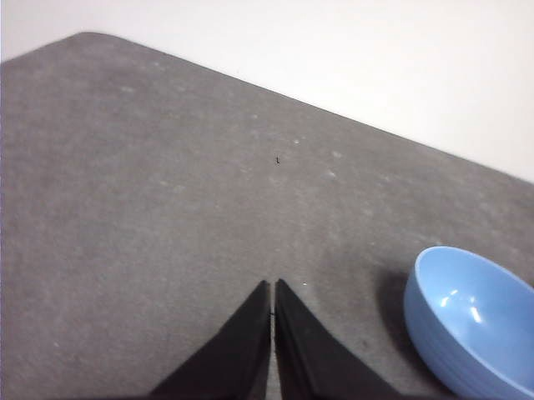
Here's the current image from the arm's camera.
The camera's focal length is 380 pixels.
1. For a straight-on approach to the blue bowl located at (471, 320), what lateral and vertical repositioning does the gripper need first? (in inches) Count right and up as positive.
(6.7, -5.6)
2. How far forward until the jaws are level with the blue bowl located at (471, 320)? (in inches)
6.6
